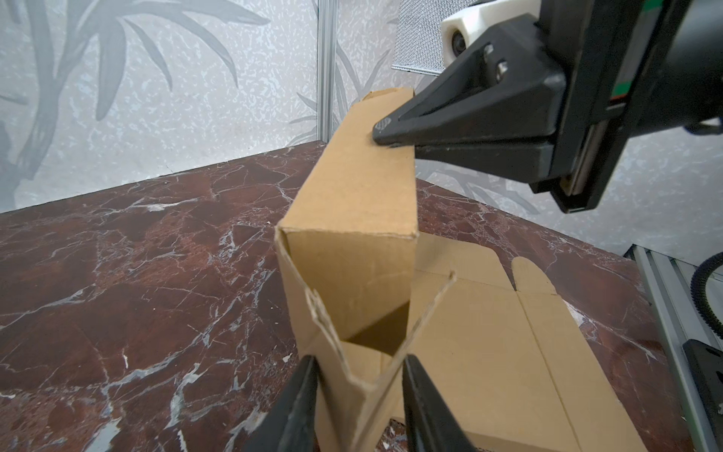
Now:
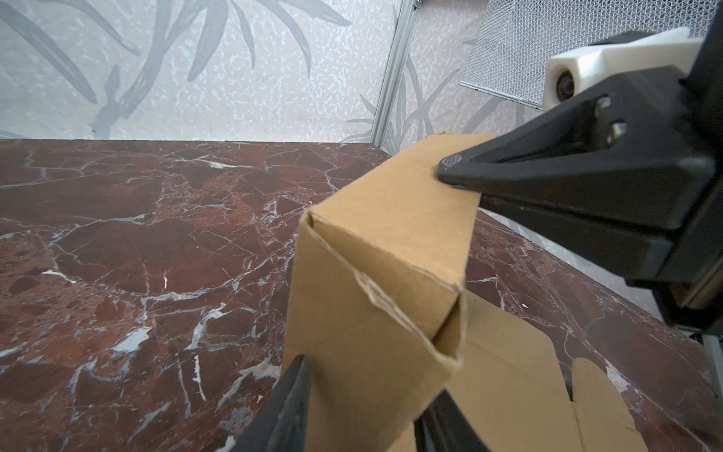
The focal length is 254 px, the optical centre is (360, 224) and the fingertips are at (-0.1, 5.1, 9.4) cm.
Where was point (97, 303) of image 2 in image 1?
[48, 412]
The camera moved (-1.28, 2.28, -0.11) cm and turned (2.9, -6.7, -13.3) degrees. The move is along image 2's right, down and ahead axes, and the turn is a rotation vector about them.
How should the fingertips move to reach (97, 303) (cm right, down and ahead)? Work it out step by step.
Match in image 1: (48, 412)
Lens distortion: small, but non-square pixels can throw off triangulation
Depth ≈ 19.3 cm
Right of the camera ≈ -20.0 cm
Down from the camera ≈ 5.6 cm
From the fingertips = (right, down, depth) - fingertips = (-20.0, 5.6, 19.3) - (-0.1, 5.1, 9.4) = (-19.9, 0.5, 9.9) cm
Between the fingers? no
